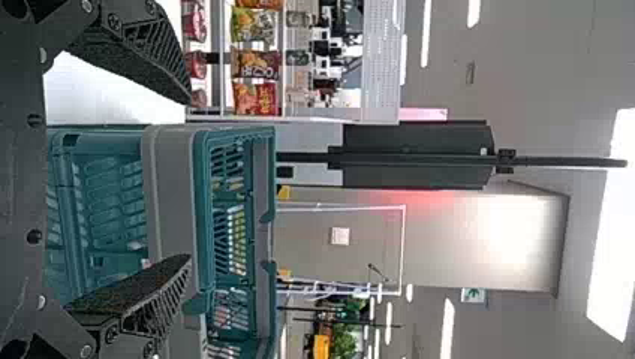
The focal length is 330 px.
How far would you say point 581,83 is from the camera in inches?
89.05

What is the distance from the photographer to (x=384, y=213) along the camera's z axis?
231.8 cm

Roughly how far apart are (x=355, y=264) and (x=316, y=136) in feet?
3.191

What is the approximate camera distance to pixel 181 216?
0.303m

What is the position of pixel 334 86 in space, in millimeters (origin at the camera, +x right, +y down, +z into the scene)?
(408, -2213, 7774)

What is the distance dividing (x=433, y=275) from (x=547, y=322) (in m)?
0.920

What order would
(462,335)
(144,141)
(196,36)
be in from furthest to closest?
(462,335) → (196,36) → (144,141)

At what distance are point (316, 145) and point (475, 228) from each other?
1.262 m

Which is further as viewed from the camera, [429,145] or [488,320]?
[488,320]

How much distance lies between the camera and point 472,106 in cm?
385.1

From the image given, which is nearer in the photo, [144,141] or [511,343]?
[144,141]

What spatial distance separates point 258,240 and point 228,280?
0.355 feet

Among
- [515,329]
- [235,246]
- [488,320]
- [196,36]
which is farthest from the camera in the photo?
[488,320]

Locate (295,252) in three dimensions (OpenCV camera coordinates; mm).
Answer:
(-164, 553, 2429)

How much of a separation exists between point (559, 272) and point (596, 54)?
1515 mm

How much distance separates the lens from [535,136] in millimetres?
2693

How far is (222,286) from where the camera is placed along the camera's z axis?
0.641 metres

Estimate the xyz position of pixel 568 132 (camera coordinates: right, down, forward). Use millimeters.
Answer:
(1828, -335, 2342)

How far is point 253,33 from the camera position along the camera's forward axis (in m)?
1.532

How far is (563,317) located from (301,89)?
2.354 meters

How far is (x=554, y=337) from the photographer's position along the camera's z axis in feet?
7.498

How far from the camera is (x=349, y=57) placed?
7.671 metres

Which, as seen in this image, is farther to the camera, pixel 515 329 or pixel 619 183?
pixel 515 329
